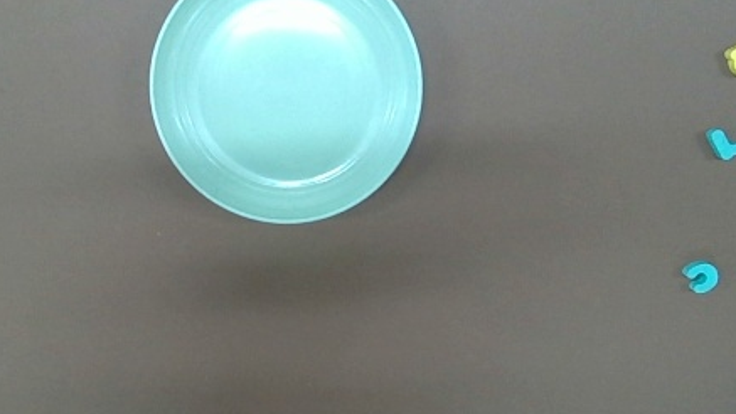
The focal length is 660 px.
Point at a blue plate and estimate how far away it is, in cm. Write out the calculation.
Pixel: (288, 66)
Opposite edges: (150, 86), (421, 86)
Span in the image = 421 - 150 = 271 px
Actual span ≈ 19.6 cm
Distance = focal length × actual span / span in the image = 660 × 19.6 / 271 = 47.7 cm
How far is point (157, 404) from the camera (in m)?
0.56
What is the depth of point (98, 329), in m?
0.55
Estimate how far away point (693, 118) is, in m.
0.49
